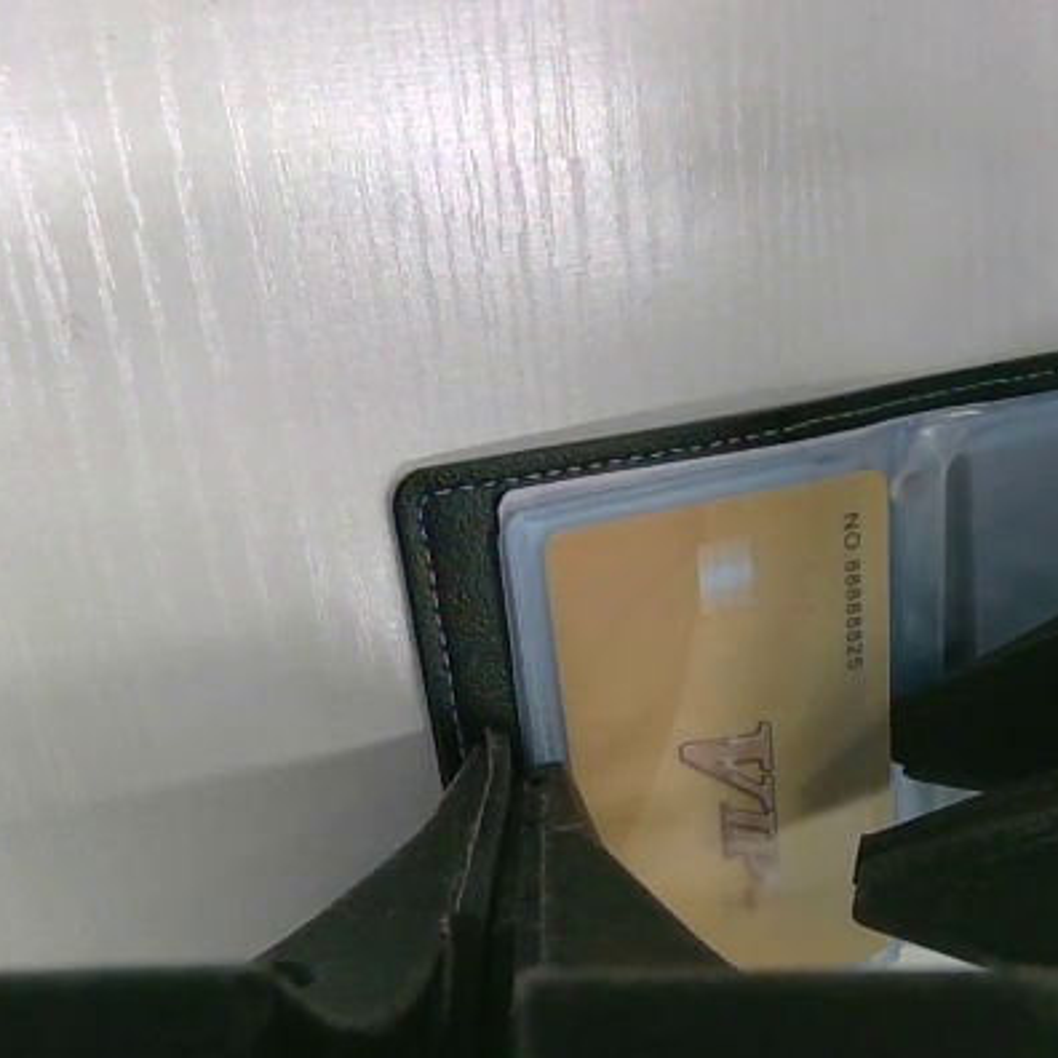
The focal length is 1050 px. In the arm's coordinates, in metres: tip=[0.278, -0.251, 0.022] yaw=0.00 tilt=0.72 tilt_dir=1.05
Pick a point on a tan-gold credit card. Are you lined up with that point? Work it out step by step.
Tan-gold credit card: at (717, 709)
Spot straight below the gripper: (512, 770)
Offset right in the picture: about 0.029 m
Offset up in the picture: about 0.009 m
Picture right, in the arm's axes = (cos(yaw), sin(yaw)) = (cos(0.00), sin(0.00)) = (1.000, 0.000)
Picture up, in the arm's axes = (-sin(yaw), cos(yaw)) = (0.000, 1.000)
Move = offset right * picture right + offset up * picture up = 0.029 * (1.000, 0.000) + 0.009 * (0.000, 1.000) = (0.029, 0.009) m
New position = tip + move = (0.278, -0.251) + (0.029, 0.009) = (0.307, -0.242) m
Length of the move = sqrt(0.029^2 + 0.009^2) = 0.030 m
Lined up (within 0.02 m)? 0.030 >= 0.02, so no
